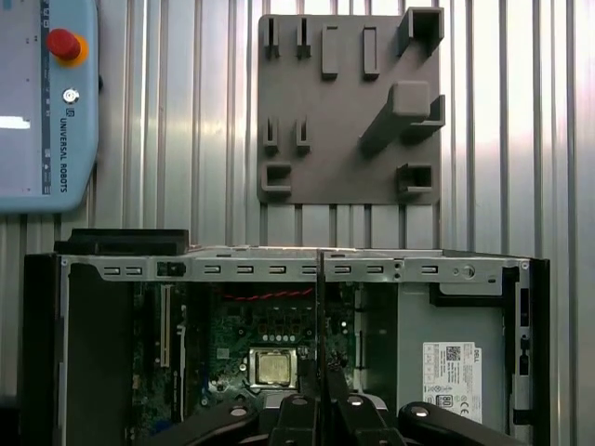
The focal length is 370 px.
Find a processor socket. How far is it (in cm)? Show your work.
Pixel: (273, 366)
Edge pixels: (273, 347), (273, 387)
Apparent size = 387 − 347 = 40 px
True size ≈ 4.4 cm
Depth = focal length × true size ÷ apparent size = 370 × 4.4 ÷ 40 = 40.7 cm
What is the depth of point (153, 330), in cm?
39.8
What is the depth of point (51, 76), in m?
0.388
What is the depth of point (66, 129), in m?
0.387
